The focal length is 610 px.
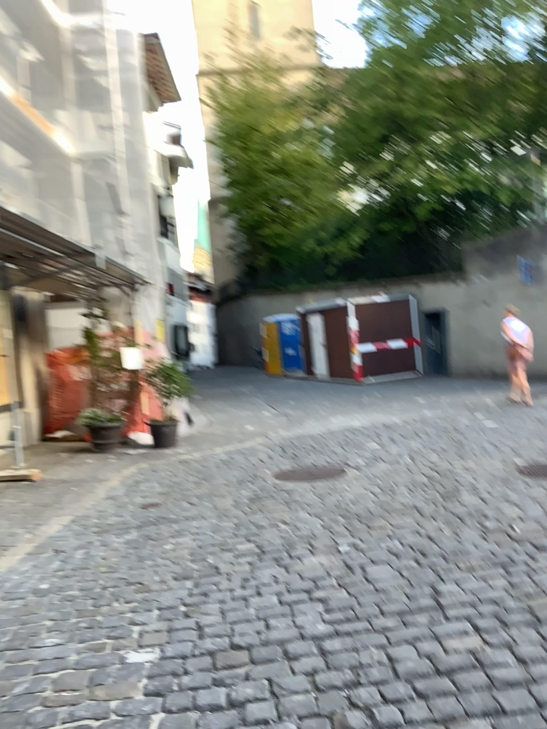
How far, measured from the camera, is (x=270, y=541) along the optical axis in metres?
3.91

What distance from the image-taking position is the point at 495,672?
2.27 metres

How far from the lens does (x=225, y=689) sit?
234 cm

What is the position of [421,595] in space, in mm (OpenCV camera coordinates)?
(725, 1159, 2961)

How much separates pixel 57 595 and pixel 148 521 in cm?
122

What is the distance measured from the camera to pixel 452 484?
4816mm

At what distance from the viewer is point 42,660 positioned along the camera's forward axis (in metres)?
2.67

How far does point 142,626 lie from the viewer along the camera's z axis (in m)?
2.90

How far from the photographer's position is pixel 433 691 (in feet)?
7.18

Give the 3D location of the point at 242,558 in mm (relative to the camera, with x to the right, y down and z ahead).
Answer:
(-181, 1210, 3660)

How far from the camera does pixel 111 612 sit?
3.08 meters

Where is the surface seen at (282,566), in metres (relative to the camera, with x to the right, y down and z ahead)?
(0.06, 1.20, 3.48)

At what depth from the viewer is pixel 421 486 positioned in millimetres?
4820

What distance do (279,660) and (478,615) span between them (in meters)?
0.92
